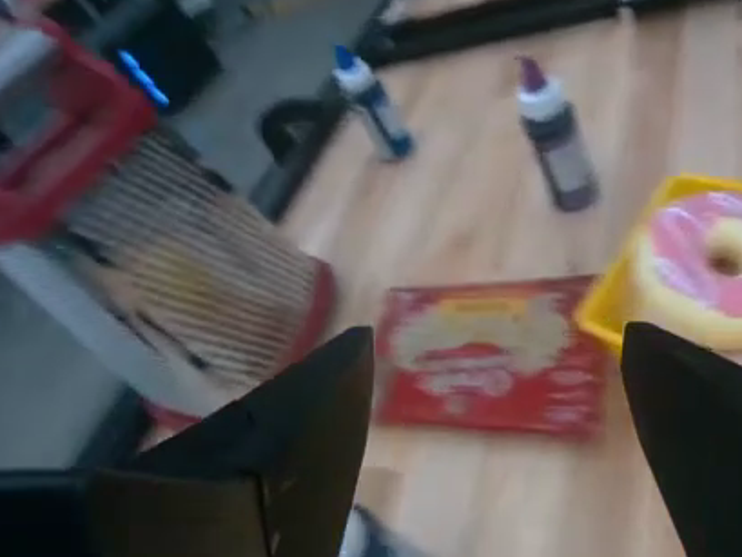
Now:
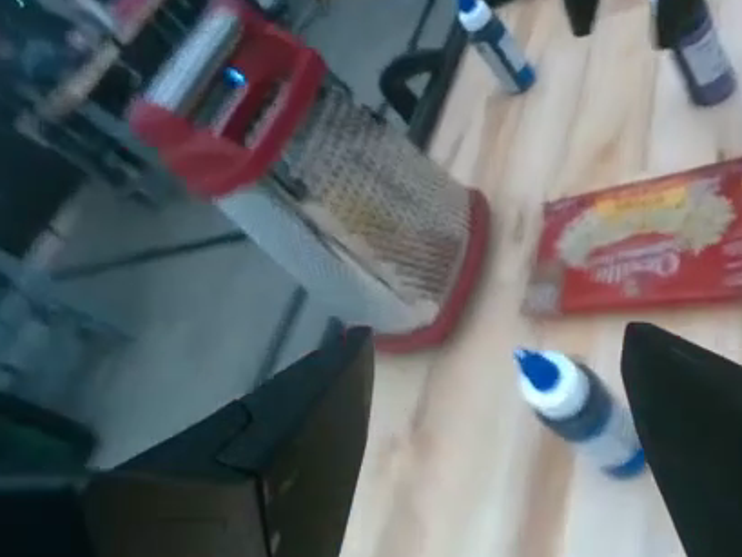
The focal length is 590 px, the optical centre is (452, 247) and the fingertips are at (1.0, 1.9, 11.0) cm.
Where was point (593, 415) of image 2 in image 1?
out of view
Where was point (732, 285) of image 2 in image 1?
[554, 420]
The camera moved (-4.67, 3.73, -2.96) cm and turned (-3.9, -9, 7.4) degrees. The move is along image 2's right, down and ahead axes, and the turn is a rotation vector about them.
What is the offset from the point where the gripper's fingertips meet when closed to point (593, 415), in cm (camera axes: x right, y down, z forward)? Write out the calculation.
Match in image 1: out of view, so can't triangulate
Depth by eye ≈ 27.1 cm
Right of the camera = (x − centre x) × depth ÷ focal length = (593 − 452) × 27.1 ÷ 590 = 6.5 cm
Down from the camera = (y − centre y) × depth ÷ focal length = (415 − 247) × 27.1 ÷ 590 = 7.7 cm
Offset = (right, down, depth) − fingertips = (6.5, 7.7, 27.1) − (1.0, 1.9, 11.0) = (5.5, 5.8, 16.1) cm
Between the fingers? no
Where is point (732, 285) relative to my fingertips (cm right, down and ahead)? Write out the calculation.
Match in image 1: (554, 420)
Lens distortion: small
With the camera's turn undone = (554, 420) rotated by (3.9, 9, -7.4) degrees = (670, 363)
Parallax in y = 363 − 285 = 78 px
Pixels from centre = 363 − 247 = 116 px
Depth = (focal length × move down − pixels from centre × move ahead) ÷ parallax = (590 × 3.73 − 116 × (-2.96)) ÷ 78 = (2200.7 − (-343.36)) ÷ 78 = 2544.06 ÷ 78 = 32.6 cm
Right of the camera = (x − centre x) × depth ÷ focal length = (732 − 452) × 32.6 ÷ 590 = 15.5 cm
Down from the camera = (y − centre y) × depth ÷ focal length = (285 − 247) × 32.6 ÷ 590 = 2.1 cm
Offset = (right, down, depth) − fingertips = (15.5, 2.1, 32.6) − (1.0, 1.9, 11.0) = (14.5, 0.2, 21.6) cm
Between the fingers? no
